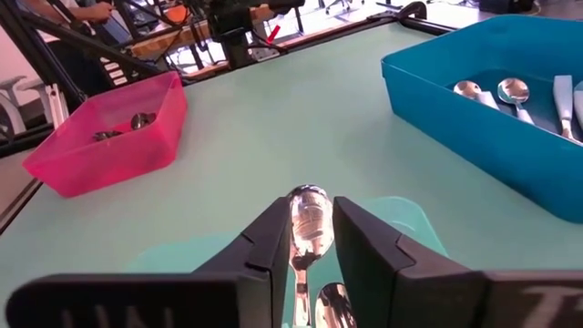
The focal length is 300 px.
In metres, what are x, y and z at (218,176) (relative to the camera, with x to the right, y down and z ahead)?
(-0.088, 0.016, 0.362)

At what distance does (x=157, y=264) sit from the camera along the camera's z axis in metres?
0.270

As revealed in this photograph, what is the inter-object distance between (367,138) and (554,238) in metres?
0.192

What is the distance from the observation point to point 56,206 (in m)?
0.405

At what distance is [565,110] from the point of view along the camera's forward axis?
0.281 m

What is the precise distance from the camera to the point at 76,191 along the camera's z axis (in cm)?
40.5

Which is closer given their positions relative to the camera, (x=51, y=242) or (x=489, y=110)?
(x=489, y=110)

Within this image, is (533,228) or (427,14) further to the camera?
(427,14)

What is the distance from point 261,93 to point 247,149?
18.2 cm

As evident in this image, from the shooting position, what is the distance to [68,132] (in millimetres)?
473

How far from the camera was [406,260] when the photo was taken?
0.208 feet

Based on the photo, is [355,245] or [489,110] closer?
[355,245]

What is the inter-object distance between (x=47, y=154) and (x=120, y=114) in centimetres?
20.0

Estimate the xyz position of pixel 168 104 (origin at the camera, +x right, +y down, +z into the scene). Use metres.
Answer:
(-0.187, -0.090, 0.455)

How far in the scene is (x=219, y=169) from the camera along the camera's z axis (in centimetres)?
37.5

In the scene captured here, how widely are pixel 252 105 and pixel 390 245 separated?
462 mm

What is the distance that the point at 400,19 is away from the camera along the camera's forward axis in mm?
656

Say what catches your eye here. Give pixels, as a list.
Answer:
- spoon bowl [308,217]
